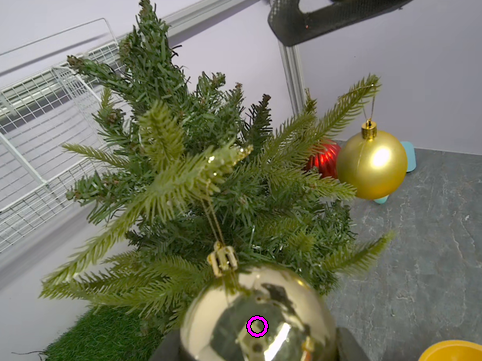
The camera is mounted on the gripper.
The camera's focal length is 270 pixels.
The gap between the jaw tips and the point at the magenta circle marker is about 2.8cm.
